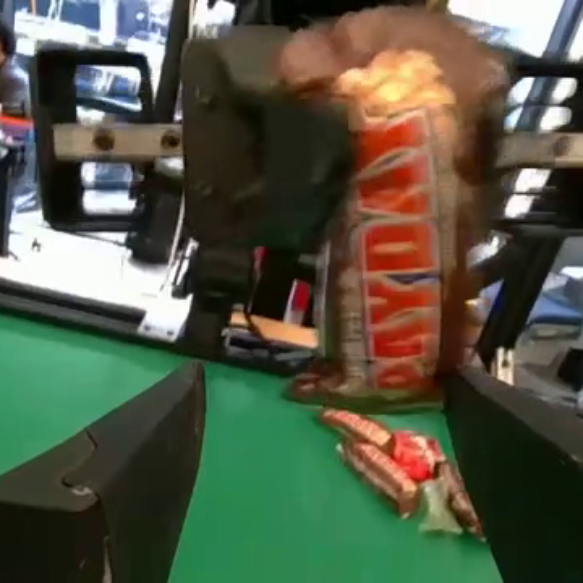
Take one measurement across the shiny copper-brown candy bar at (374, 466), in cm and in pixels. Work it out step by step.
Physical span ≈ 9.1 cm
Edge pixels: (349, 442), (417, 507)
Apparent span = √((417 - 349)² + (507 - 442)²) = 94 px
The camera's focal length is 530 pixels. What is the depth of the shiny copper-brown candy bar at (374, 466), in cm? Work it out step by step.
Distance from the camera = focal length × physical span / apparent span = 530 × 9.1 / 94 = 51.3 cm
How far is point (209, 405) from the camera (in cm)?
57.6
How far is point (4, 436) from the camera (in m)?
0.459
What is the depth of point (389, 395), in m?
0.112
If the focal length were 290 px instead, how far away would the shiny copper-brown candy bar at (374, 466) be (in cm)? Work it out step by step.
Distance from the camera = focal length × physical span / apparent span = 290 × 9.1 / 94 = 28.1 cm
